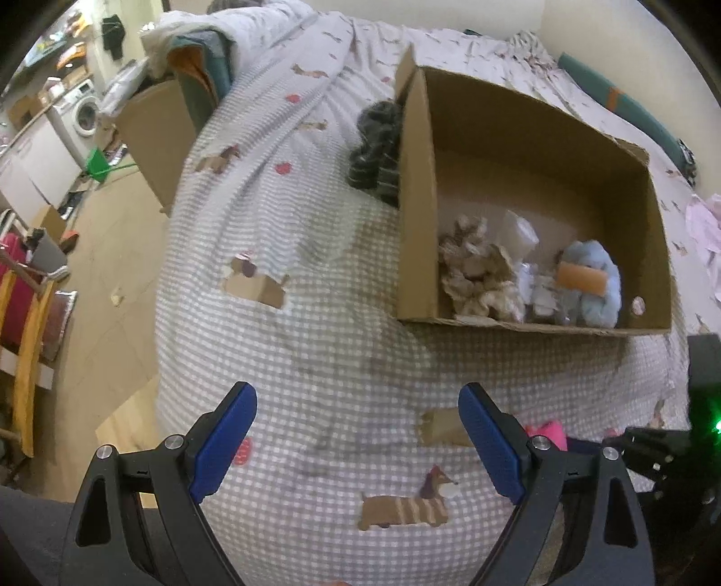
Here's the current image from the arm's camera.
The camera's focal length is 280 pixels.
In camera coordinates, the beige frilly cloth at (477, 279) has a depth of two hundred thirteen millimetres.
A string stretched from the spot at (390, 181) to the beige frilly cloth at (477, 279) would measure one hundred thirty-two millimetres.
The segment joining the orange foam roller at (581, 279) and the spot at (198, 112) has a length of five hundred ninety-seven millimetres.
From the lens, the orange foam roller at (581, 279) is about one hundred eighty-seven millimetres away.
The spot at (132, 322) is at a depth of seven hundred forty-nine millimetres.
The camera depth at the spot at (198, 112) is three hundred forty-one millimetres.
Straight-line distance, the spot at (135, 314) to the spot at (227, 100): eight hundred nine millimetres.
The depth of the spot at (390, 181) is two hundred sixty-one millimetres.
